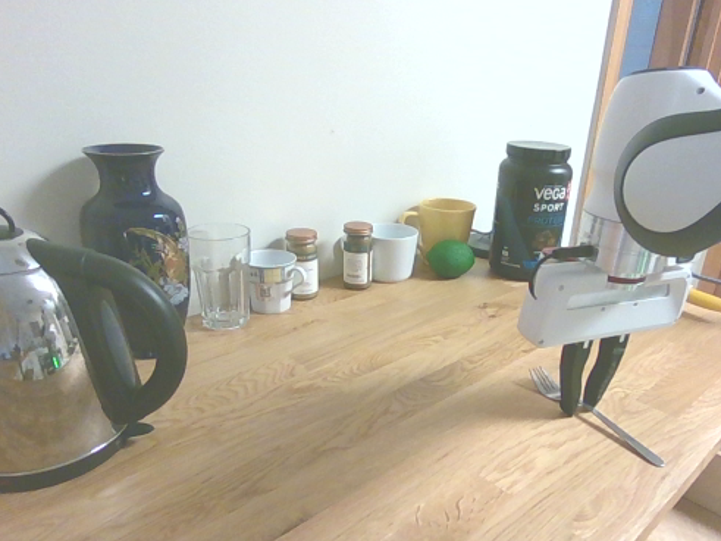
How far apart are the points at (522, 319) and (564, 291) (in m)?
0.050
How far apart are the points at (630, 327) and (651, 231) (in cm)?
20.6
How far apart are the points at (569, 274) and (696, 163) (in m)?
0.167
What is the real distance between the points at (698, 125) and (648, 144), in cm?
3.3
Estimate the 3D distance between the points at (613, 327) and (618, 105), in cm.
21.5
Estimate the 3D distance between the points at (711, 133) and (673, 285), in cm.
25.6
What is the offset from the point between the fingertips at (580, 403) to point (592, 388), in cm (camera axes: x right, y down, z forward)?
1.6, -1.6, 0.8
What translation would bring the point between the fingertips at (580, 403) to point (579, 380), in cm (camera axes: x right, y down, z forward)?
-1.3, -3.0, -3.5
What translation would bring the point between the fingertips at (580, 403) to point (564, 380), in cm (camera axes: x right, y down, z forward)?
-2.7, -2.9, -2.9
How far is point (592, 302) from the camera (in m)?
0.562
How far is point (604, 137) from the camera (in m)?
0.522
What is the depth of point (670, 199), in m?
0.397
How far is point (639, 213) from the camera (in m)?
0.419
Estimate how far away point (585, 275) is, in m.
0.543
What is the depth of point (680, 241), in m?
0.410
